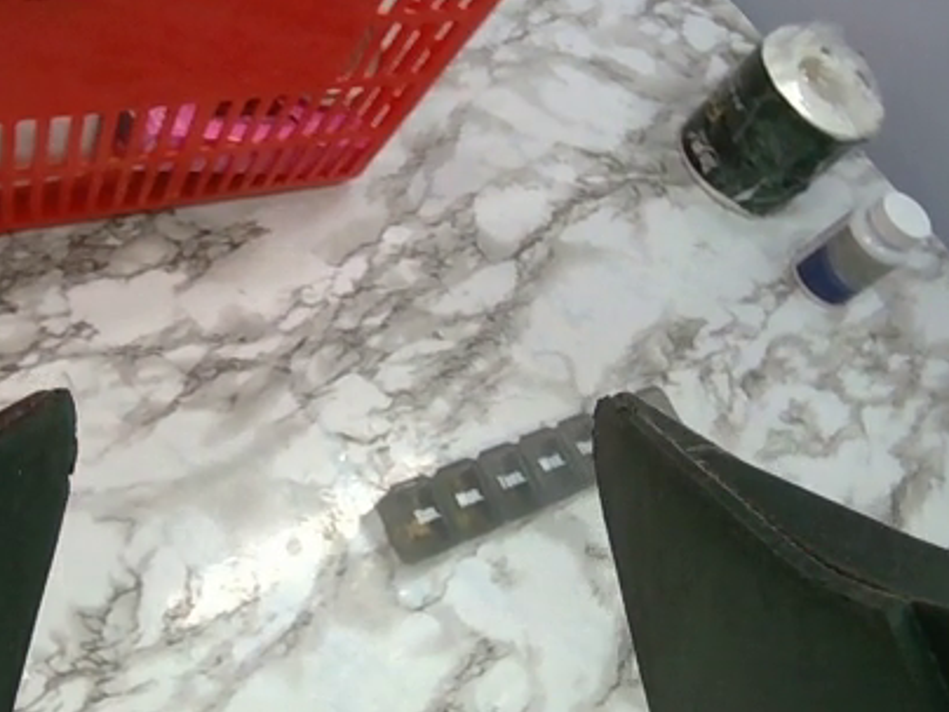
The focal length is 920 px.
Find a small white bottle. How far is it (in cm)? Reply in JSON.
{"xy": [877, 238], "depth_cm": 62.6}
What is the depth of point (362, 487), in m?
0.485
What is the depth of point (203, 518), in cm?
44.9
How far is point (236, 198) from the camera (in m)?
0.550
